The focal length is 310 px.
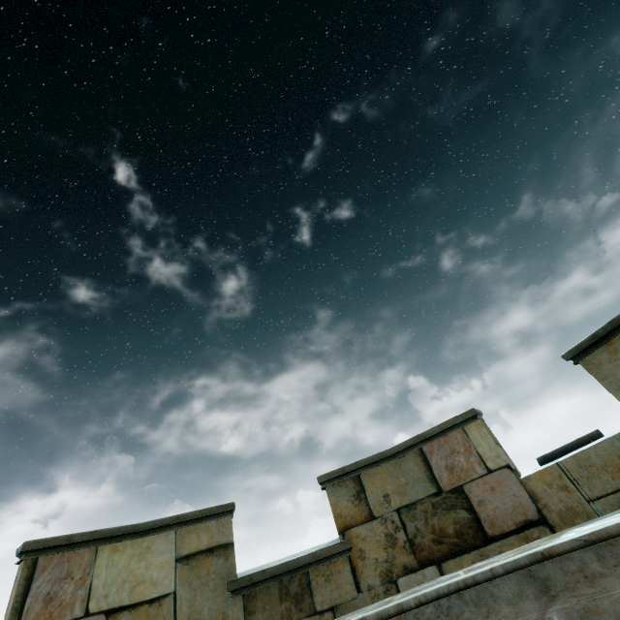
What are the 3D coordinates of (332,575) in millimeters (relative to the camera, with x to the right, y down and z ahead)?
(273, 3185, 3713)

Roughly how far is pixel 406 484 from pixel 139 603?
3317 millimetres

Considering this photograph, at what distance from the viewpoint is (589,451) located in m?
3.31

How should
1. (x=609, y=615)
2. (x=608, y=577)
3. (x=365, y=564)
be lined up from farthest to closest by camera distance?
1. (x=365, y=564)
2. (x=608, y=577)
3. (x=609, y=615)

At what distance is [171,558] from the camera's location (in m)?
3.63

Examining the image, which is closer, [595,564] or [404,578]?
[595,564]

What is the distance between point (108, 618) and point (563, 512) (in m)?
4.82

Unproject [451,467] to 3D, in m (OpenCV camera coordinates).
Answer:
(1.83, 2.03, 4.00)

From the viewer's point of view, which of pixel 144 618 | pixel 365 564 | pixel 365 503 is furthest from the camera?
pixel 365 503

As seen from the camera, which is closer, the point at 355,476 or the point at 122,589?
the point at 122,589

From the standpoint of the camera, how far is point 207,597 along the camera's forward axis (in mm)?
3475

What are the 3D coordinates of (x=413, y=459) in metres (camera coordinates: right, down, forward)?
(1.42, 2.06, 4.26)

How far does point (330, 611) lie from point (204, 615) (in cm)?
139

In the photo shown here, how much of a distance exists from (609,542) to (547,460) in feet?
10.8

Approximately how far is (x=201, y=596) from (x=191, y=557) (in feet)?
1.27

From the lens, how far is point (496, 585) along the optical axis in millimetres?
1387

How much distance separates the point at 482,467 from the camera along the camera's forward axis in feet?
12.6

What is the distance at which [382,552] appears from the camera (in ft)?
12.4

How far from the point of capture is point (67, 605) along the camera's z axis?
3053mm

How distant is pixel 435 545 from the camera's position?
3.69 metres

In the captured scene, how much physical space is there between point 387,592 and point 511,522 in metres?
1.62

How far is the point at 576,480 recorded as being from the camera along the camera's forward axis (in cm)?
331

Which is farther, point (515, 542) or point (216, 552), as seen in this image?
point (216, 552)
